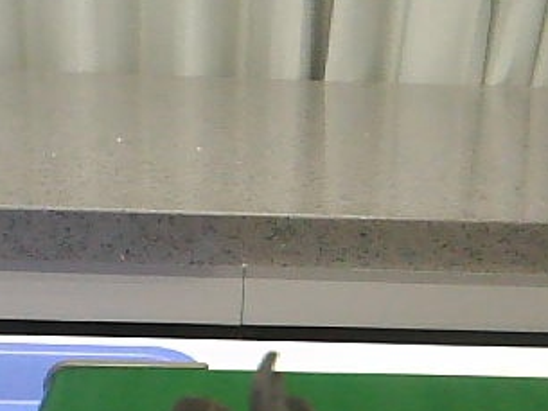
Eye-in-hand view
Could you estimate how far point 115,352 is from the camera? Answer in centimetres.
53.4cm.
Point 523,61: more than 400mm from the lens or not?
Yes.
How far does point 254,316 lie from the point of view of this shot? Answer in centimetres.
63.2cm.
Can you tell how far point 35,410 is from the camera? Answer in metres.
0.519m.
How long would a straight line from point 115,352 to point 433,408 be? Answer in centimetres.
21.1cm.
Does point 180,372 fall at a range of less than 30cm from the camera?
No.
